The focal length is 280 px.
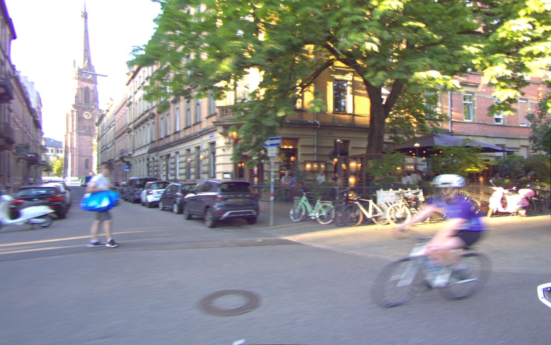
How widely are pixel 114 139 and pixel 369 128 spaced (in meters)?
51.7

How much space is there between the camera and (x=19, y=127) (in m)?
36.5

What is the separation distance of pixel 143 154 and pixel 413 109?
2985 centimetres

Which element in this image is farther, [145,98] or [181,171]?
[181,171]

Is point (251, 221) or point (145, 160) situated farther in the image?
point (145, 160)

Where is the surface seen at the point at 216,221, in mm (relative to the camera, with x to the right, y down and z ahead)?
(-1961, 1438, 9082)

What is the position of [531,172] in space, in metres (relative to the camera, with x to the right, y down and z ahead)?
(11.61, -0.09, 12.90)

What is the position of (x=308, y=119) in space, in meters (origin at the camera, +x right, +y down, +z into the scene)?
(1.80, -3.13, 16.62)

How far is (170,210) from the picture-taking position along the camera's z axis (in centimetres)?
1390

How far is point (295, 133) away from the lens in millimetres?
16507

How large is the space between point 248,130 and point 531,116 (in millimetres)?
21130

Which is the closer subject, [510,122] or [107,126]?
[510,122]

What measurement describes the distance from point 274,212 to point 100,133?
232 feet

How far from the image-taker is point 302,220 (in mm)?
9915

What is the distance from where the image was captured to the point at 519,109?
74.1ft

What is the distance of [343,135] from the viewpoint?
57.7ft

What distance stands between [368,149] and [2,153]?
31.7m

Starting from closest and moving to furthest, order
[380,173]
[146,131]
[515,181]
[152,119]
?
[380,173] < [515,181] < [152,119] < [146,131]

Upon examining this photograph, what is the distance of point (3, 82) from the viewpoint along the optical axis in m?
20.8

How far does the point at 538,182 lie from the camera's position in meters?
12.9

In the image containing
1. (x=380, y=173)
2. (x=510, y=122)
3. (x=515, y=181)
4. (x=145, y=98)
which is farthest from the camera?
(x=510, y=122)

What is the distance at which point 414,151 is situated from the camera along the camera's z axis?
17.3 metres

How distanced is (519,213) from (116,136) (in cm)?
5389
